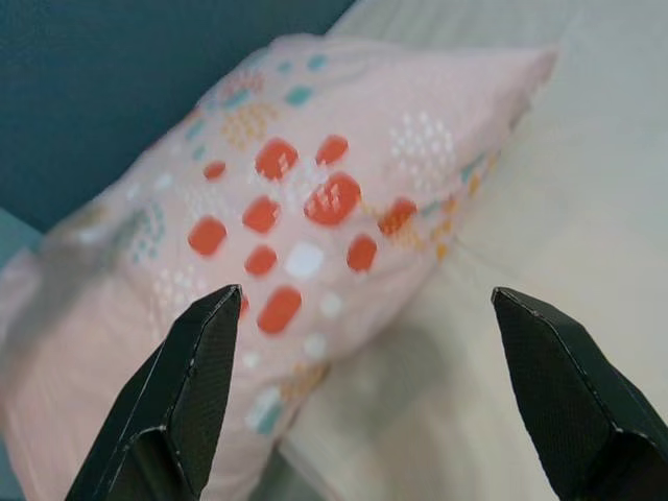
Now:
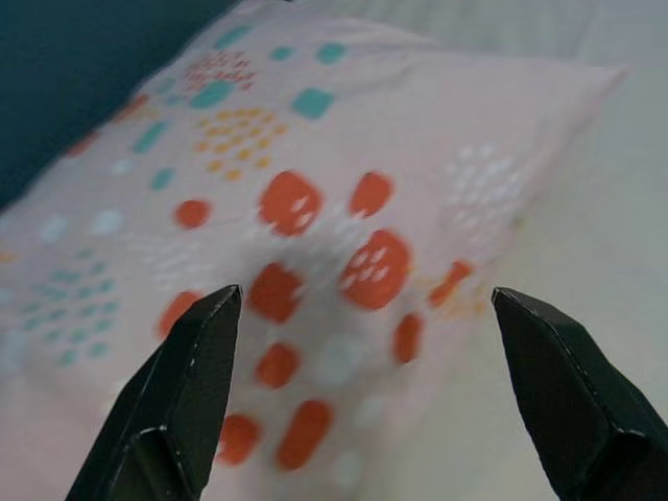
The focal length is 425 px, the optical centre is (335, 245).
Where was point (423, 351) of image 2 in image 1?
[379, 268]
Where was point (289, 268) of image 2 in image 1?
[271, 199]
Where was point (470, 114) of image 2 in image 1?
[413, 93]
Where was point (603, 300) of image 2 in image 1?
[548, 238]
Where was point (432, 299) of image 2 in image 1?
[380, 224]
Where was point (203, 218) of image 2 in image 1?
[220, 172]
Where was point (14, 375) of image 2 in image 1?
[106, 272]
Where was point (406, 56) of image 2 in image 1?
[368, 59]
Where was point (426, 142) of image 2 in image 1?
[376, 115]
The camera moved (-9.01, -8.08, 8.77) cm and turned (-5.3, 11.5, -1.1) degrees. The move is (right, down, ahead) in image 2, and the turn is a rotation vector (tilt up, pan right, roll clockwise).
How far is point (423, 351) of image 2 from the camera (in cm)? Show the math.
Match in image 1: (379, 268)
Lens distortion: small
Corrected for the turn = (379, 268) rotated by (5.3, -11.5, 1.1) degrees = (293, 229)
Parallax in x = 293 − 423 = -130 px
Pixels from centre = 293 − 335 = -42 px
Depth = (focal length × move right − pixels from centre × move ahead) / parallax = (425 × (-9.01) − (-42) × 8.77) / (-130) = (-3829.25 − (-368.34)) / (-130) = -3460.91 / (-130) = 26.6 cm
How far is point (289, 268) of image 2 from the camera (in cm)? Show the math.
Match in image 1: (271, 199)
Lens distortion: small
Corrected for the turn = (271, 199) rotated by (5.3, -11.5, 1.1) degrees = (179, 153)
Parallax in y = 153 − 268 = -115 px
Pixels from centre = 153 − 245 = -92 px
Depth = (focal length × move down − pixels from centre × move ahead) / parallax = (425 × (-8.08) − (-92) × 8.77) / (-115) = (-3434 − (-806.84)) / (-115) = -2627.16 / (-115) = 22.8 cm
